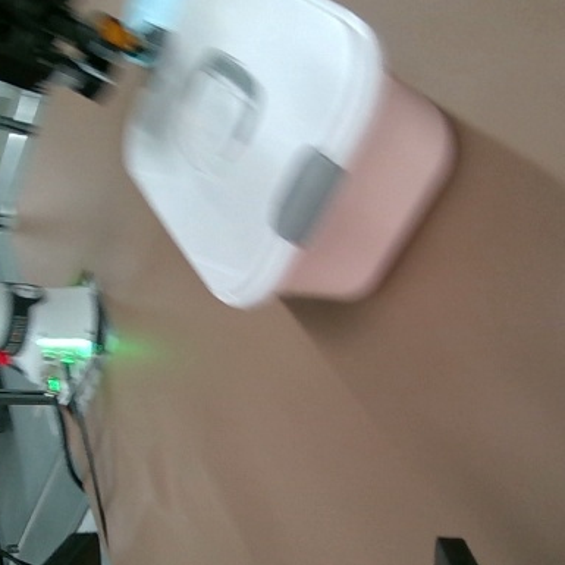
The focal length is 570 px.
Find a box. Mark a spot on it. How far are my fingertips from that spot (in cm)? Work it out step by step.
Where the fingertips would meet: pixel (273, 549), depth ≈ 16.4 cm
Box: pixel (278, 179), depth ≈ 42.3 cm
Ahead = object depth - fingertip depth = 42.3 - 16.4 = 25.9 cm
Right of the fingertips ≈ -1.3 cm
Down from the fingertips ≈ -18.1 cm
Total distance = √(ahead² + right² + down²) = √(25.9² + (-1.3)² + (-18.1)²) = 31.6 cm
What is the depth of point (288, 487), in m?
0.614
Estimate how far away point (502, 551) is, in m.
0.432
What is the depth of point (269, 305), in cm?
67.0
